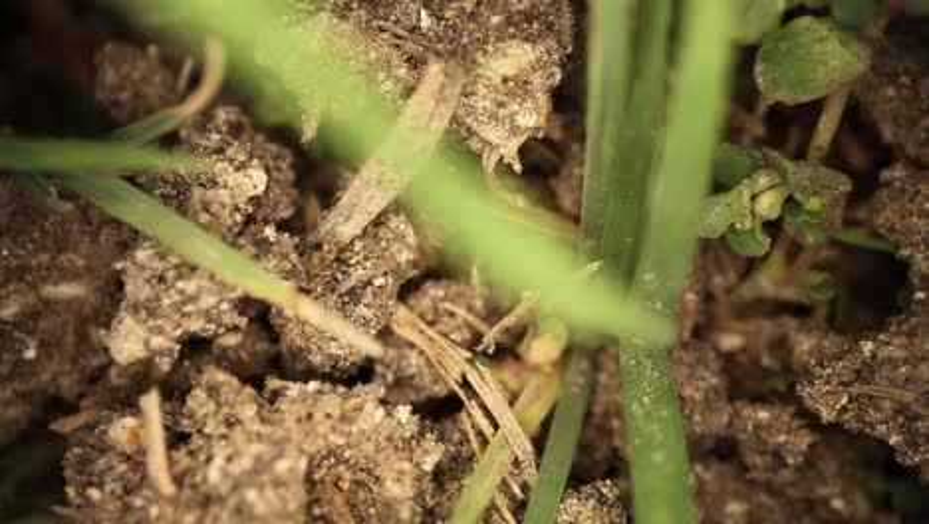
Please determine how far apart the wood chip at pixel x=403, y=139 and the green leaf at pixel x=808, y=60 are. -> 4.4 cm
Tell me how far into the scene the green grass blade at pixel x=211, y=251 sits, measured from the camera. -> 16.2 cm from the camera.
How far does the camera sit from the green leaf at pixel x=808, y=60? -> The depth is 17.6 cm.
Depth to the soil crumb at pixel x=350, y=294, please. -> It's roughly 17.5 cm from the lens.
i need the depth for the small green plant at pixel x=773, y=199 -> Estimated at 17.8 cm.
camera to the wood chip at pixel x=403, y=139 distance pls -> Around 16.8 cm.
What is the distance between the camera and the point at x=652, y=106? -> About 17.4 cm from the camera.
